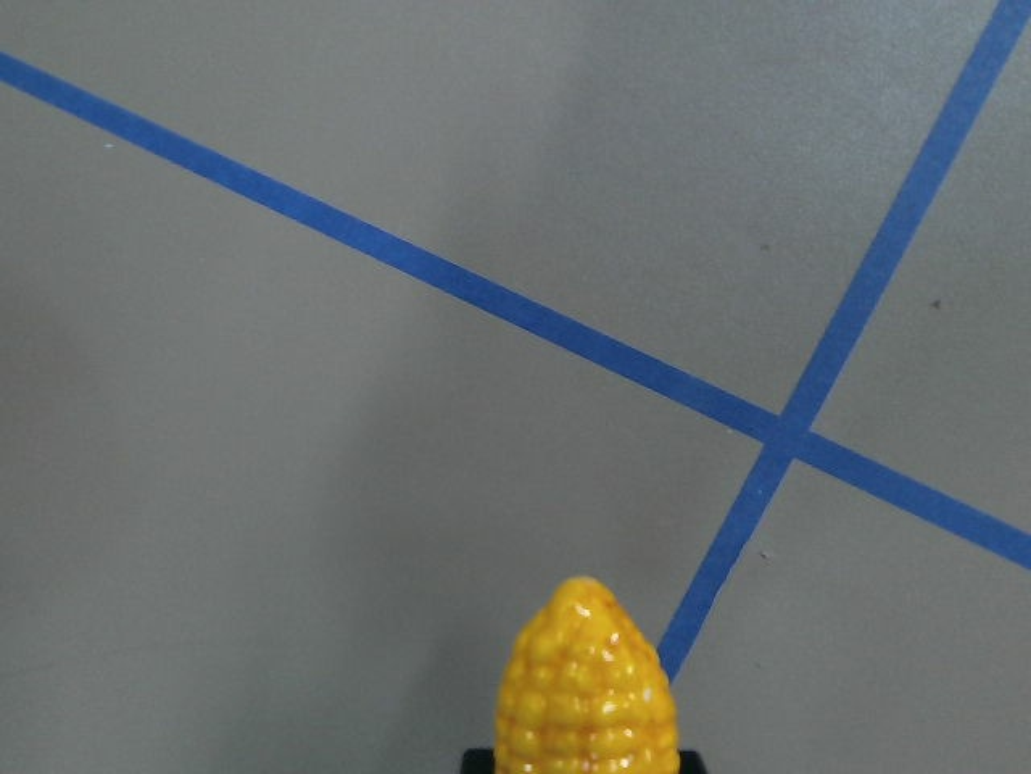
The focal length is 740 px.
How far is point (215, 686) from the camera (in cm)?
28.4
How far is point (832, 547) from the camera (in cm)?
24.3
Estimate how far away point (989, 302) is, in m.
0.229
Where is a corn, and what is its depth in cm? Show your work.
Pixel: (585, 700)
Edge pixels: (505, 675), (664, 675)
Apparent size = 664 - 505 = 159 px
True size ≈ 3.3 cm
Depth = focal length · true size / apparent size = 740 · 3.3 / 159 = 15.4 cm
